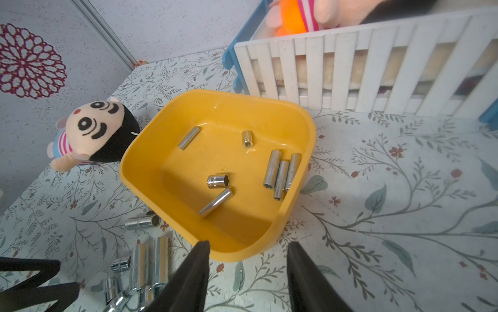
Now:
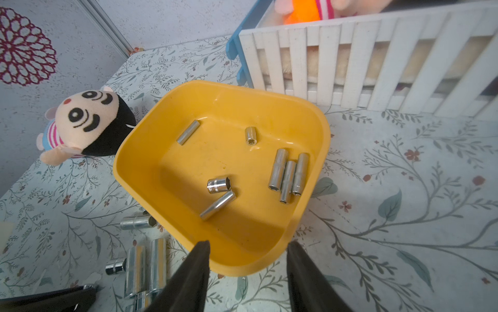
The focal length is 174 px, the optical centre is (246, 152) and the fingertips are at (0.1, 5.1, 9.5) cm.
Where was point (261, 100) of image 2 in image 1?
[256, 105]
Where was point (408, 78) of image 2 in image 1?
[388, 81]
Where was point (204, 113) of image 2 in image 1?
[204, 120]
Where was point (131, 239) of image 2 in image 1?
[135, 239]
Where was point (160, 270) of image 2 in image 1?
[162, 266]
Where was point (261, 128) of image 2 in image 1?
[257, 131]
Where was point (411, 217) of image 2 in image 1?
[395, 209]
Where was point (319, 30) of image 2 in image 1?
[305, 41]
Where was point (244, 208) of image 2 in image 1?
[240, 206]
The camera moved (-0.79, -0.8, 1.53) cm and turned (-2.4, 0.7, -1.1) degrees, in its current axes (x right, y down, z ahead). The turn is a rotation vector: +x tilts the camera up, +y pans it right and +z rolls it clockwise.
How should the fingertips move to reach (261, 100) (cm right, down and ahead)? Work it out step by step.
In image 1: (256, 105)
Lens distortion: small
With the camera's turn undone = (256, 105) rotated by (2.4, -0.7, 1.1) degrees = (255, 97)
Parallax in x = 255 - 261 = -6 px, too small to triangulate
Depth: about 21.3 cm
Right of the camera: about 1.8 cm
Down from the camera: about -6.0 cm
From the fingertips = (right, down, depth) - fingertips = (1.8, -6.0, 21.3) - (0.1, 5.1, 9.5) = (1.7, -11.1, 11.8) cm
Would the fingertips close on that exact spot? no
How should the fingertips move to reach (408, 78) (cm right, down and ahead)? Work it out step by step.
In image 1: (388, 81)
Lens distortion: small
With the camera's turn undone = (388, 81) rotated by (2.4, -0.7, 1.1) degrees = (388, 76)
Parallax in x = 388 - 408 = -20 px
Pixels from centre = 388 - 246 = 142 px
Depth = (focal length * move right - pixels from centre * move ahead) / parallax = (174 * (-0.79) - 142 * 1.53) / (-20) = (-137.46 - 217.26) / (-20) = -354.72 / (-20) = 17.7 cm
Right of the camera: about 16.6 cm
Down from the camera: about -7.0 cm
From the fingertips = (right, down, depth) - fingertips = (16.6, -7.0, 17.7) - (0.1, 5.1, 9.5) = (16.5, -12.1, 8.2) cm
Would the fingertips close on that exact spot? no
